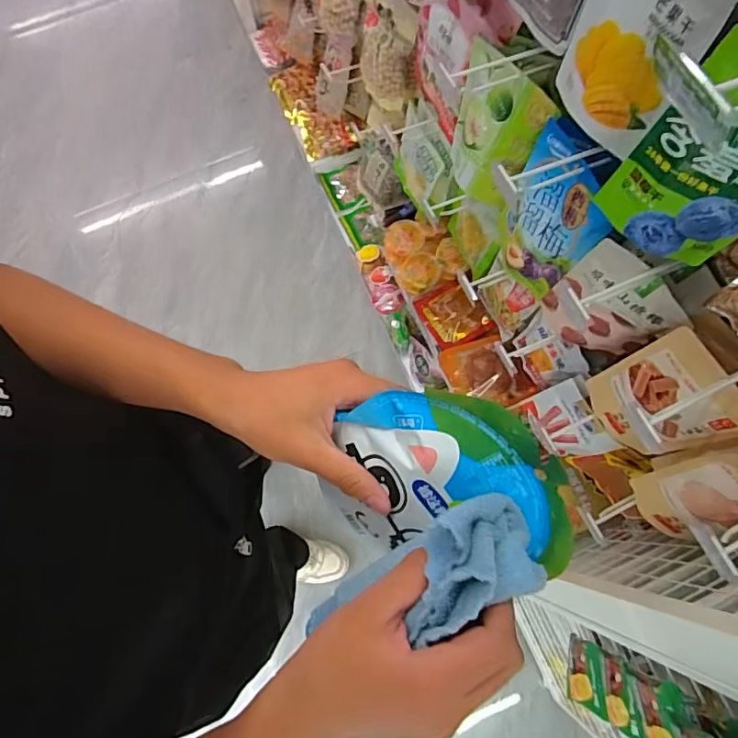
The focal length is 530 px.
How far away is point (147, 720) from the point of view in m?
0.317

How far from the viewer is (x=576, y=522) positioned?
116.5 cm

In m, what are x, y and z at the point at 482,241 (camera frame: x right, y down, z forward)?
(0.243, -0.273, 1.133)

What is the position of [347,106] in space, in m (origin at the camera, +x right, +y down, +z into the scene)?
(-0.061, -0.745, 1.500)

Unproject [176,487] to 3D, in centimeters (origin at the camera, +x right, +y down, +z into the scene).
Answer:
(-14.4, 8.9, 39.6)

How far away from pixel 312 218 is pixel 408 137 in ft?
2.340

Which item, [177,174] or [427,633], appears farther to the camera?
[177,174]

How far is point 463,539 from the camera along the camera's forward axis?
271mm

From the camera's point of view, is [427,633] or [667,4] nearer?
[427,633]

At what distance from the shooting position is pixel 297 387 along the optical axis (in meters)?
0.340

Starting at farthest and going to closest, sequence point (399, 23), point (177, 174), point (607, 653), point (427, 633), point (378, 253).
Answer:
1. point (177, 174)
2. point (378, 253)
3. point (399, 23)
4. point (607, 653)
5. point (427, 633)

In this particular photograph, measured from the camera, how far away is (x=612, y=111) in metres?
0.580

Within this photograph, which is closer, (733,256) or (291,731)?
(291,731)

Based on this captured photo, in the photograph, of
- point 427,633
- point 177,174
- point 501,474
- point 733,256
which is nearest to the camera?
point 427,633

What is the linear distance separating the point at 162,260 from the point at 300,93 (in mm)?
719

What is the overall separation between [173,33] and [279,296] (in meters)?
1.270

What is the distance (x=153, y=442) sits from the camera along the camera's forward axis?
0.379 m

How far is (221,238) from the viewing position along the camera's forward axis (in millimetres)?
1810

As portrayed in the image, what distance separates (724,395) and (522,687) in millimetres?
1084

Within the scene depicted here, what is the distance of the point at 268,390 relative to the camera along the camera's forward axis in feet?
1.131

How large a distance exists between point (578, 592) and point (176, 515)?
0.681 m

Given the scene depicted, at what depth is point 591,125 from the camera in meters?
0.614

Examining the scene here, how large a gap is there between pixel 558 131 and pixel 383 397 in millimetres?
574
